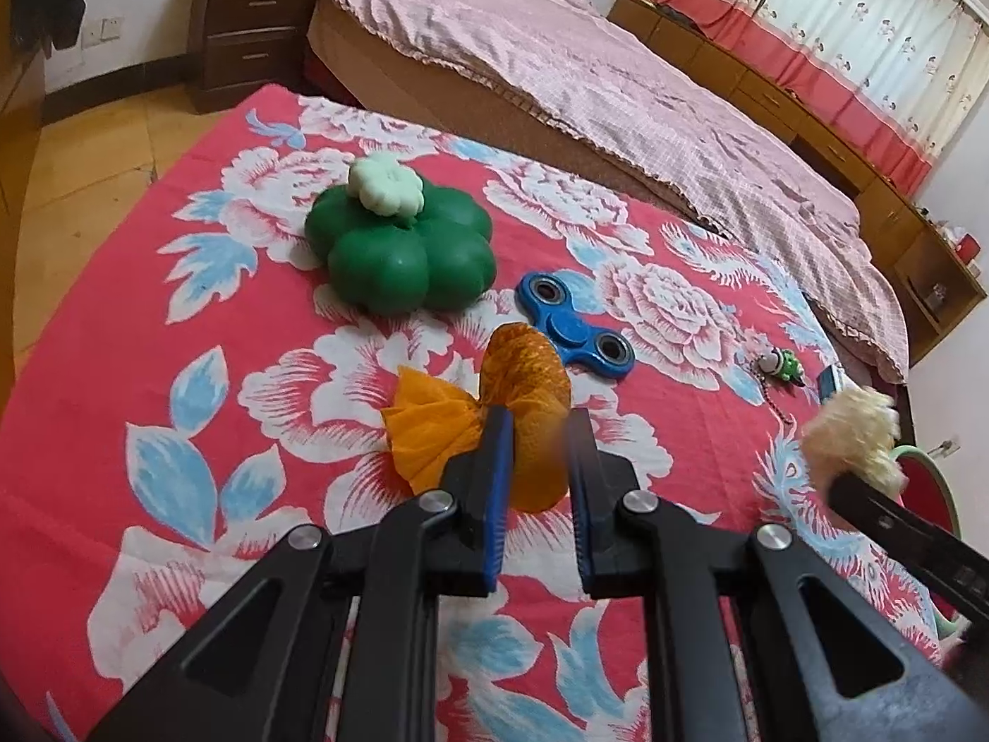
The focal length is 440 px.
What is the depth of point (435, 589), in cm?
6.1
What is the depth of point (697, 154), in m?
0.781
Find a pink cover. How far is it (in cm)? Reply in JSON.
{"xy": [532, 39], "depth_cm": 93.6}
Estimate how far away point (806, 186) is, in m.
1.317
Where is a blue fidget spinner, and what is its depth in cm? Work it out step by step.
Pixel: (602, 351)
Edge pixels: (520, 282), (623, 377)
Apparent span = √((623 − 520)² + (377 − 282)²) = 140 px
Physical span ≈ 7.1 cm
Depth = focal length × physical span / apparent span = 440 × 7.1 / 140 = 22.3 cm
